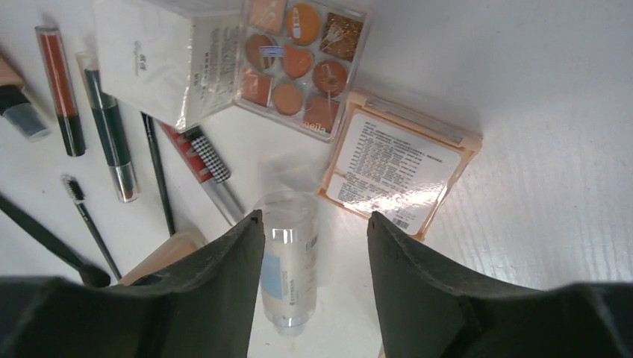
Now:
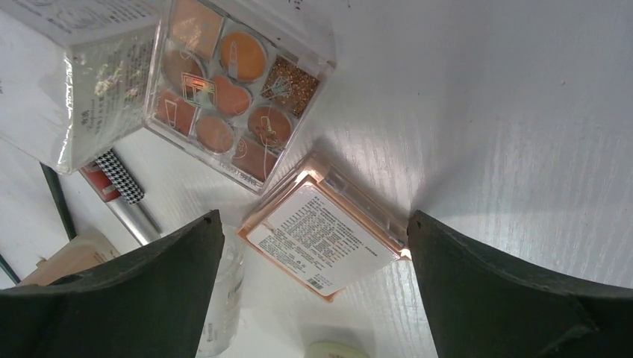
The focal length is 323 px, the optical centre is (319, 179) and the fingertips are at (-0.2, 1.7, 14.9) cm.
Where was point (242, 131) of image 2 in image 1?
[309, 89]
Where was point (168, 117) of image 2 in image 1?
[251, 94]
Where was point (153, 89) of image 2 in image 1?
[239, 70]
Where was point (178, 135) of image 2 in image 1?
[260, 107]
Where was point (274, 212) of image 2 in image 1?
[340, 156]
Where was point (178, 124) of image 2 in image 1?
[259, 99]
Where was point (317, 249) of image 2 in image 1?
[387, 179]
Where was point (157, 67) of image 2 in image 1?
[242, 51]
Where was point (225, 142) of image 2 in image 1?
[296, 105]
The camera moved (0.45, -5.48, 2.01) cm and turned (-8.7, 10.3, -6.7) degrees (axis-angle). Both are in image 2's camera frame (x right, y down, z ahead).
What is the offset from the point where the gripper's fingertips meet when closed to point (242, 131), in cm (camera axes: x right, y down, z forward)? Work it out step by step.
In image 1: (309, 89)
Lens distortion: small
Corrected for the turn = (309, 89) rotated by (8.7, -10.3, 6.7) degrees = (262, 27)
Parallax in y = 27 - 131 = -104 px
Pixels from centre = 27 - 179 = -152 px
Depth = (focal length * move down - pixels from centre * move ahead) / parallax = (323 * (-5.48) - (-152) * 2.01) / (-104) = (-1770.04 - (-305.52)) / (-104) = -1464.52 / (-104) = 14.1 cm
Right of the camera = (x - centre x) * depth / focal length = (242 - 319) * 14.1 / 323 = -3.4 cm
Down from the camera = (y - centre y) * depth / focal length = (131 - 179) * 14.1 / 323 = -2.1 cm
From the fingertips = (right, down, depth) - fingertips = (-3.4, -2.1, 14.1) - (-0.2, 1.7, 14.9) = (-3.2, -3.8, -0.8) cm
Would the fingertips close on that exact spot? no
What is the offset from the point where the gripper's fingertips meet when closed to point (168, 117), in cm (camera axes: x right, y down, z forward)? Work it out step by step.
In image 1: (251, 94)
Lens distortion: small
Corrected for the turn = (251, 94) rotated by (8.7, -10.3, 6.7) degrees = (196, 20)
Parallax in y = 20 - 117 = -97 px
Pixels from centre = 20 - 179 = -159 px
Depth = (focal length * move down - pixels from centre * move ahead) / parallax = (323 * (-5.48) - (-159) * 2.01) / (-97) = (-1770.04 - (-319.59)) / (-97) = -1450.45 / (-97) = 15.0 cm
Right of the camera = (x - centre x) * depth / focal length = (168 - 319) * 15.0 / 323 = -7.0 cm
Down from the camera = (y - centre y) * depth / focal length = (117 - 179) * 15.0 / 323 = -2.9 cm
From the fingertips = (right, down, depth) - fingertips = (-7.0, -2.9, 15.0) - (-0.2, 1.7, 14.9) = (-6.8, -4.6, 0.1) cm
Would the fingertips close on that exact spot? no
